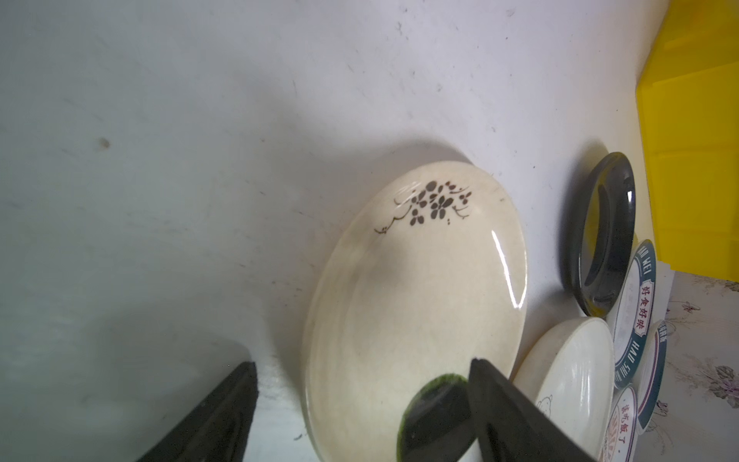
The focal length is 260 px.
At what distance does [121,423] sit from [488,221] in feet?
0.576

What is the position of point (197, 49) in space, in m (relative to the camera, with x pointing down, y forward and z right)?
(-0.051, 0.079, -0.051)

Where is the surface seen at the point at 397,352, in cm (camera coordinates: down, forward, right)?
(6.0, 13.3, 1.7)

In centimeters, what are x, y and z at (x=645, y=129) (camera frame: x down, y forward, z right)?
(-11.5, 32.5, 35.3)

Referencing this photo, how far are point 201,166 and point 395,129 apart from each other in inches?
3.15

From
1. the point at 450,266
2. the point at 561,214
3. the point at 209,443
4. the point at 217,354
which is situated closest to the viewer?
the point at 209,443

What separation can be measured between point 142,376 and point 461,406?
0.155 m

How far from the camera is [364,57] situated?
0.355 ft

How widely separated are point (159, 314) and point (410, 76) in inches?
5.19

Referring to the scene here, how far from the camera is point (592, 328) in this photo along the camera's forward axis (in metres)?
0.224

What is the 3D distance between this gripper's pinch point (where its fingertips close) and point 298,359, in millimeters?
29

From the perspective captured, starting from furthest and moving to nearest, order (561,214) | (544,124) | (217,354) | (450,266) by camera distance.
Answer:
(561,214), (544,124), (450,266), (217,354)

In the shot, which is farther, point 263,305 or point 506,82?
point 506,82

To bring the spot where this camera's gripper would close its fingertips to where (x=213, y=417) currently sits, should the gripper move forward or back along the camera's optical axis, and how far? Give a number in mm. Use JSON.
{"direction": "back", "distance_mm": 26}

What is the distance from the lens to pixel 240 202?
0.289 feet

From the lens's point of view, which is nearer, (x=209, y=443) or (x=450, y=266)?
(x=209, y=443)

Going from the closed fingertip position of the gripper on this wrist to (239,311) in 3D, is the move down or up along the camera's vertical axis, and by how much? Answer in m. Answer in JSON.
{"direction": "up", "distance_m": 0.023}

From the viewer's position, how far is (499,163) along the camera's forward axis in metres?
0.168

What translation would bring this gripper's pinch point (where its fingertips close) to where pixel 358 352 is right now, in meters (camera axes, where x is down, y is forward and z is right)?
(0.004, 0.027, -0.002)

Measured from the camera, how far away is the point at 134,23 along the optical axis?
0.071 metres

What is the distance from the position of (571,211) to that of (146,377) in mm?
303

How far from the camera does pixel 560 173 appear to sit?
0.215 metres

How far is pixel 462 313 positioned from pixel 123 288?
0.516 feet

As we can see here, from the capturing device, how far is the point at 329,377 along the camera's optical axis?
0.113 m

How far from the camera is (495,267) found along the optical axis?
16.6 centimetres

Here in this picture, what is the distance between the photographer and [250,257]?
9.2cm

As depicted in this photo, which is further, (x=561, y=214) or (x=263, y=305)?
(x=561, y=214)
